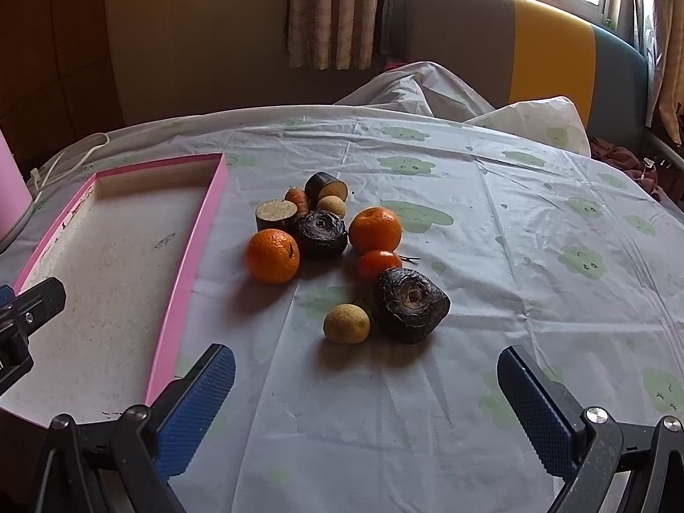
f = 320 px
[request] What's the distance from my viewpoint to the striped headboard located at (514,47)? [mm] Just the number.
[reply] 826
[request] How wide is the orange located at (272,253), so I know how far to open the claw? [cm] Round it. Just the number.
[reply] 4
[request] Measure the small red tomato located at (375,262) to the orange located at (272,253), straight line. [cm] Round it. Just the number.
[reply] 7
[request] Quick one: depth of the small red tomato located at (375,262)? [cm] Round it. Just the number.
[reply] 21
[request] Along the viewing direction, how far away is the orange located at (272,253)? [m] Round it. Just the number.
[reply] 0.20
